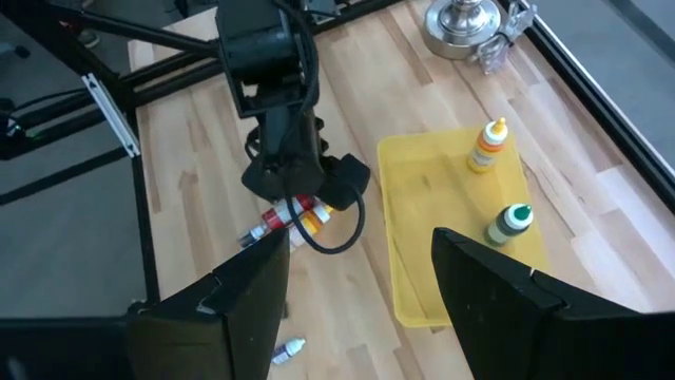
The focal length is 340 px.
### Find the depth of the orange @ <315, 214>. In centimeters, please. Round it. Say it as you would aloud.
fifty-one centimetres

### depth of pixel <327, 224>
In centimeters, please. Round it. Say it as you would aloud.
fifty-two centimetres

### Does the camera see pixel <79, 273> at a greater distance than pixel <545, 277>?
yes

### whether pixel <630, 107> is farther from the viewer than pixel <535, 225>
yes

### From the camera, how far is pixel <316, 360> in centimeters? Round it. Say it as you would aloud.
forty-six centimetres

